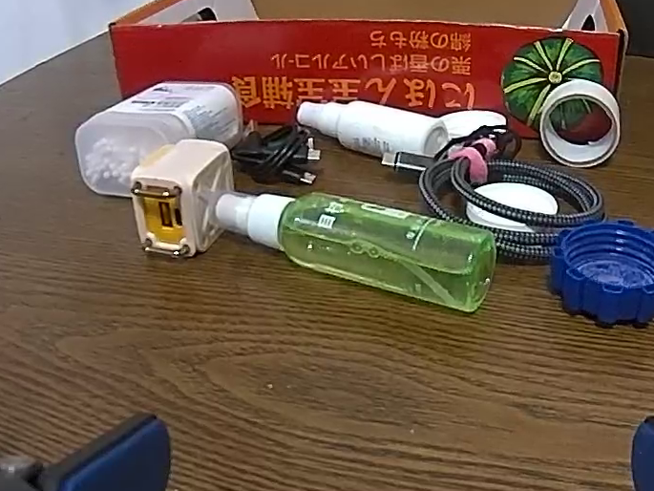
If a tool sweeps the green spray bottle at pixel [399, 250] rightward in the camera image, does the green spray bottle at pixel [399, 250] get closer to the white-lidded jar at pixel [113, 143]? Answer: no
If the photo were a map with north at the top, would the green spray bottle at pixel [399, 250] be north of the tape roll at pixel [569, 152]? Answer: no
If someone pokes the left side of the green spray bottle at pixel [399, 250] from the camera's perspective, does it slide farther or closer with respect to the tape roll? Answer: closer
Of the white-lidded jar or the tape roll, which one would someone be wrong to call the one on the right in this photo? Answer: the white-lidded jar
Suppose another picture is butted against this photo's left edge. Is the red cardboard box at pixel [436, 39] nearer that shared border than the opposite edge? Answer: no
